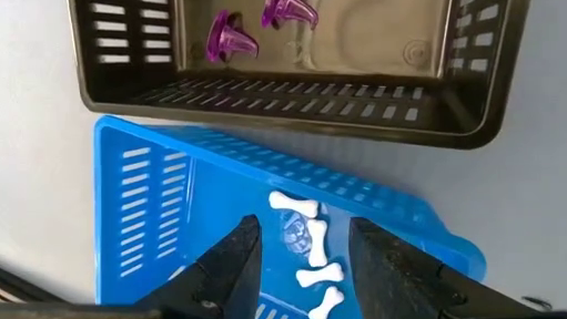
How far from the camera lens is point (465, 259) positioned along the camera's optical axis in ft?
0.34

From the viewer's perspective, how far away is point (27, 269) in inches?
12.16

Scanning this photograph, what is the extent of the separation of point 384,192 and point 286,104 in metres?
0.06

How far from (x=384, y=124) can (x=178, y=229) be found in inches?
5.90

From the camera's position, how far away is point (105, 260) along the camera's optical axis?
0.18 meters

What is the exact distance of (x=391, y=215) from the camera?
0.374 feet

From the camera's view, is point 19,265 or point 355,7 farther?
point 19,265

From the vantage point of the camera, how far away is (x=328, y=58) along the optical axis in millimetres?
160

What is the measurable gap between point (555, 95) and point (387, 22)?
6.6cm

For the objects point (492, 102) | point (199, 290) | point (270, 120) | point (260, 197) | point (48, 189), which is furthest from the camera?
point (48, 189)

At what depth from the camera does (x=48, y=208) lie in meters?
0.27

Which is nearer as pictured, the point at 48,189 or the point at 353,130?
the point at 353,130

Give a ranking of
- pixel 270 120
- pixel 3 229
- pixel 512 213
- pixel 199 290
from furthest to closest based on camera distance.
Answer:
pixel 3 229 → pixel 512 213 → pixel 270 120 → pixel 199 290

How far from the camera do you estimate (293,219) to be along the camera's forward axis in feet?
0.62

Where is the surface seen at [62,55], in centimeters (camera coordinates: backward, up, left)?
(-22.4, 6.7, 14.3)

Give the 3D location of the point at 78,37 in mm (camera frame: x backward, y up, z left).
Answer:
(-144, 51, 85)

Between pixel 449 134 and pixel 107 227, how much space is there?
154 millimetres

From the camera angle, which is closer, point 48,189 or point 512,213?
point 512,213

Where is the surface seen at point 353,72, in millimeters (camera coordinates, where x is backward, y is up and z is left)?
(-158, 37, -30)

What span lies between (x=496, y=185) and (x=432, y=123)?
6.2 cm

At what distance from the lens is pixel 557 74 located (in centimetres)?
13.4

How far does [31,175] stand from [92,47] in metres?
0.18

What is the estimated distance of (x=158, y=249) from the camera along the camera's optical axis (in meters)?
0.21
